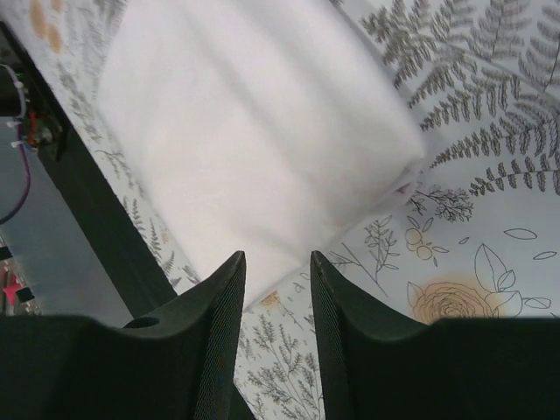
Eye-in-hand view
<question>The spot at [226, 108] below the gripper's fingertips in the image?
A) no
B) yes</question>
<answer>A</answer>
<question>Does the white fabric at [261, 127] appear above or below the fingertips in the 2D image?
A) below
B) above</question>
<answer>B</answer>
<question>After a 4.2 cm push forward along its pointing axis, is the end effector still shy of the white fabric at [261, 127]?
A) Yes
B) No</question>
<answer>A</answer>
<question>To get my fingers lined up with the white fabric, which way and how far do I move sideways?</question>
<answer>left: 1.0 cm</answer>
